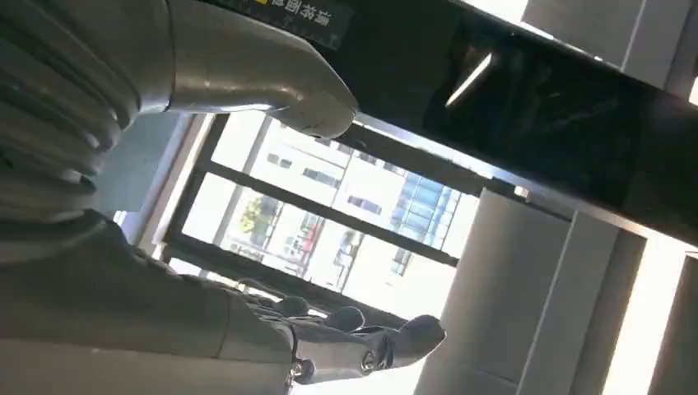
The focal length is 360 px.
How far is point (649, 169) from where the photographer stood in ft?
1.221

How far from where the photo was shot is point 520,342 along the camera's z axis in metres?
2.487

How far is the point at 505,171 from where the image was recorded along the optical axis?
37.1cm

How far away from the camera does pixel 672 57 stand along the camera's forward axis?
2.894m

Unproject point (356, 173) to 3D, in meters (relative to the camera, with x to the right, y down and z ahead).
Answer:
(0.054, -0.221, 2.955)

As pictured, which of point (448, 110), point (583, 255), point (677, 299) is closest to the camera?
point (448, 110)

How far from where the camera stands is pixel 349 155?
2.955m

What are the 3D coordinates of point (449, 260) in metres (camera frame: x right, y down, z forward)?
(0.808, 0.492, 2.889)

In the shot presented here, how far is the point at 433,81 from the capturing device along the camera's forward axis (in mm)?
366

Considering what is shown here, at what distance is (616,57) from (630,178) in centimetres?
343.4

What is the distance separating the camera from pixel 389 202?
295.3cm

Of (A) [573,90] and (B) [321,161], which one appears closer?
(A) [573,90]

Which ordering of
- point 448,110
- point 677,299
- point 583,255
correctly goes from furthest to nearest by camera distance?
point 583,255
point 677,299
point 448,110

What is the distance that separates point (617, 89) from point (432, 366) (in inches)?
96.91

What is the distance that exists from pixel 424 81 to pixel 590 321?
2.772 meters

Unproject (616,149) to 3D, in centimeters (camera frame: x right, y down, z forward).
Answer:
(28.0, -5.3, 37.1)

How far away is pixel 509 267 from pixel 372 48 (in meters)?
2.531

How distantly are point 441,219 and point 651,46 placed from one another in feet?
7.321

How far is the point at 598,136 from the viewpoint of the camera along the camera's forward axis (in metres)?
0.371

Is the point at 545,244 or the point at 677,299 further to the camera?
the point at 545,244

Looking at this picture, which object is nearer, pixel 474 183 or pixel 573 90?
pixel 573 90

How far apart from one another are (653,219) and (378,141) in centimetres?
256.5

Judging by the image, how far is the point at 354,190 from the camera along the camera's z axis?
2948 millimetres
